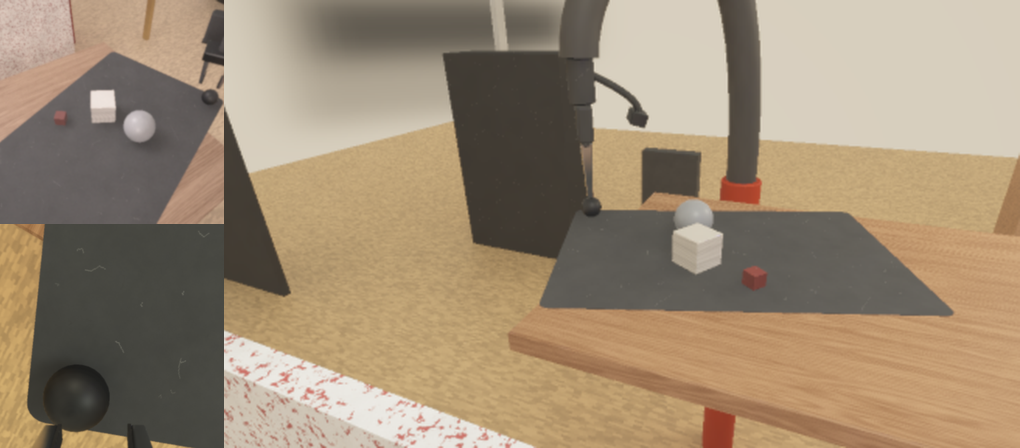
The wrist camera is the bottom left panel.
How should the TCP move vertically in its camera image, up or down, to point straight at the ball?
up

